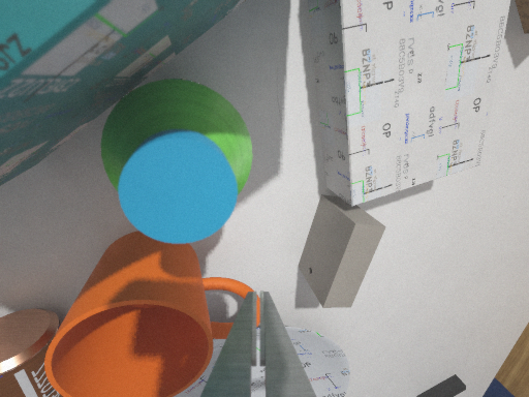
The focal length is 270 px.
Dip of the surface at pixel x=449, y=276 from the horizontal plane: 0°
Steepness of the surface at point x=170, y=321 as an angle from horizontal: 86°
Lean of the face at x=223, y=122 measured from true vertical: 31°
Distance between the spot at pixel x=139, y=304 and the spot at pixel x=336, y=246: 165 mm
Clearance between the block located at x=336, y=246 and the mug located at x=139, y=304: 48 mm
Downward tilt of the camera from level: 62°
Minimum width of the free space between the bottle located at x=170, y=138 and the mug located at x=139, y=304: 49 mm
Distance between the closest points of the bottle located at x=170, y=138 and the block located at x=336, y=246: 96 mm
